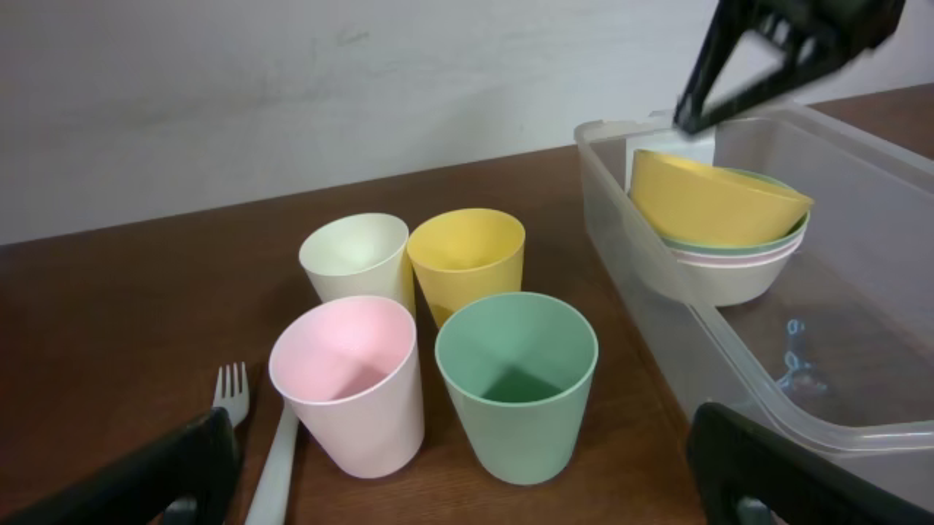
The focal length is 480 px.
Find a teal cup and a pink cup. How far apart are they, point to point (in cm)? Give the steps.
Teal cup: pixel (517, 340), depth ≈ 26.8 cm
Pink cup: pixel (345, 376), depth ≈ 28.7 cm
Gap in the image plane ≈ 10.5 cm
Depth gap = 28.7 - 26.8 = 1.9 cm
Straight-line distance = √(gap in the image plane² + depth gap²) = √(10.5² + 1.9²) = 10.7 cm
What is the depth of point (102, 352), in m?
0.393
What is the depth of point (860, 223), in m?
0.331
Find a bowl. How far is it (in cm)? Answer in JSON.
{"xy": [708, 204], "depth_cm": 29.5}
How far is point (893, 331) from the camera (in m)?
0.308
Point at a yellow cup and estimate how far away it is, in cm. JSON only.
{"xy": [469, 241], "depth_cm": 34.6}
